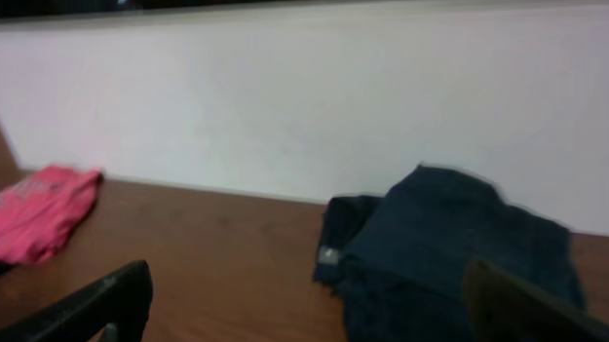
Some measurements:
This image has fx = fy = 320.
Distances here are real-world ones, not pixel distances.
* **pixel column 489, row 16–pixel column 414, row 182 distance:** 0.263 m.
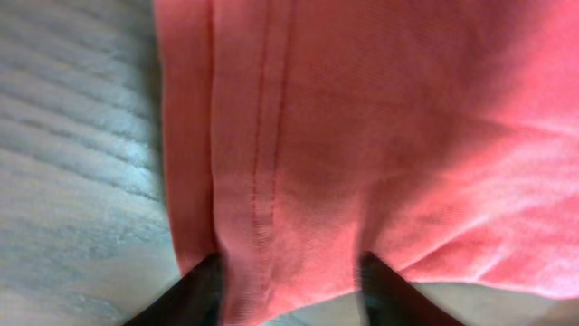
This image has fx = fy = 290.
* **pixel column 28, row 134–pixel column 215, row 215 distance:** 0.053 m.
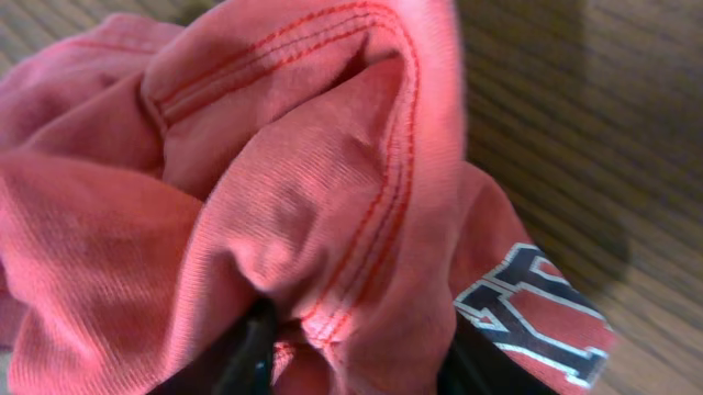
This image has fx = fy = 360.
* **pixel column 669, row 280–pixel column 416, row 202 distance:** 0.102 m.
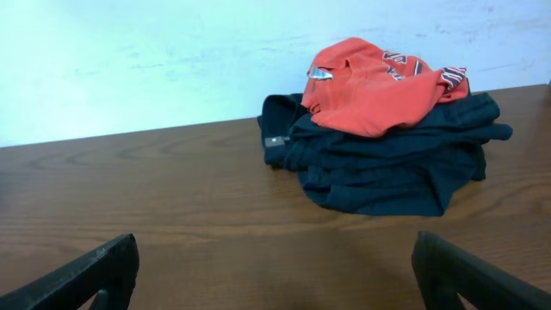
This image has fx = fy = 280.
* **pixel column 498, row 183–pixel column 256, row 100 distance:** 0.436 m.
